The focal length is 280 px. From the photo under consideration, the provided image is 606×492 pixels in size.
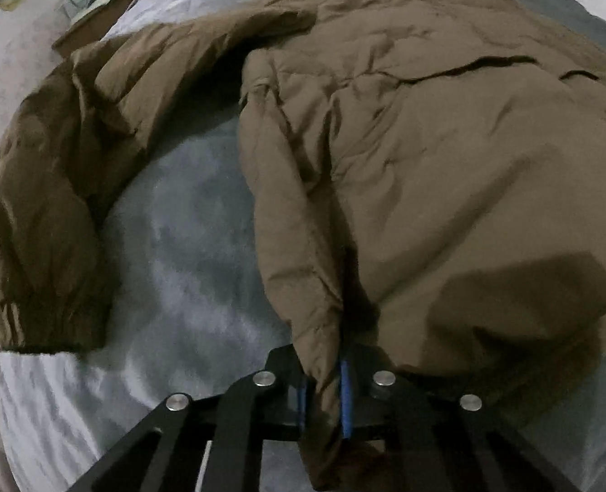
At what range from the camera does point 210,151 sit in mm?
194

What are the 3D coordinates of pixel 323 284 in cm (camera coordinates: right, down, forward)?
(0.7, 1.4, 10.3)

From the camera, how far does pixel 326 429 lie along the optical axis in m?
0.084

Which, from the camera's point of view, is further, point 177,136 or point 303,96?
point 177,136

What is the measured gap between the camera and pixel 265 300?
0.494 feet

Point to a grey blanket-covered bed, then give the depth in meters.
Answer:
(195, 250), 0.166 meters

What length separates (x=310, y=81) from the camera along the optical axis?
6.02 inches

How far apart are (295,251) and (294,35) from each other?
21.2cm

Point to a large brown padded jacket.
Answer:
[436, 159]

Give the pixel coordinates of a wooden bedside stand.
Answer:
(91,27)

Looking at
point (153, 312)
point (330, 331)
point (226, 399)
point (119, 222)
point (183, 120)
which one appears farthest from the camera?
point (183, 120)

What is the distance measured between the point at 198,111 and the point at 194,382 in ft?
0.690

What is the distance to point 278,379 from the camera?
0.265 feet

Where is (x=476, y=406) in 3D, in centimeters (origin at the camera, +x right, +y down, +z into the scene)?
(4.8, 4.5, 5.9)

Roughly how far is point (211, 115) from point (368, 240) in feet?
0.579

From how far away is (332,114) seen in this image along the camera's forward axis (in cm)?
14.2

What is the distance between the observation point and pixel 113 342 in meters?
0.148

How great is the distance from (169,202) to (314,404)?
0.527ft

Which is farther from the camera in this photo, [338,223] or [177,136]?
[177,136]

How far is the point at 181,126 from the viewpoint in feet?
0.693
